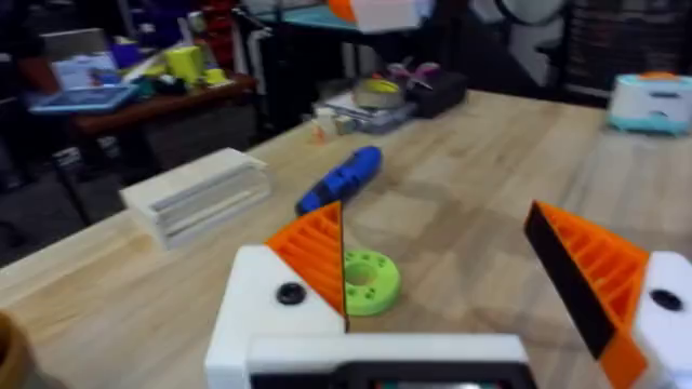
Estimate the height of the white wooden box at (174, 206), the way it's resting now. Roughly 0.058 metres.
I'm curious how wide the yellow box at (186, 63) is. Roughly 0.125 metres.
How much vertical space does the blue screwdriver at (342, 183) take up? Roughly 0.045 metres.
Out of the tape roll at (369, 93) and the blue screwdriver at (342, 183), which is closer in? The blue screwdriver.
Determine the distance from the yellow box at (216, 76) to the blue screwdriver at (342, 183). Roughly 1.232 metres.
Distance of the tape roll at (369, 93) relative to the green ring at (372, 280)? Roughly 0.480 metres.
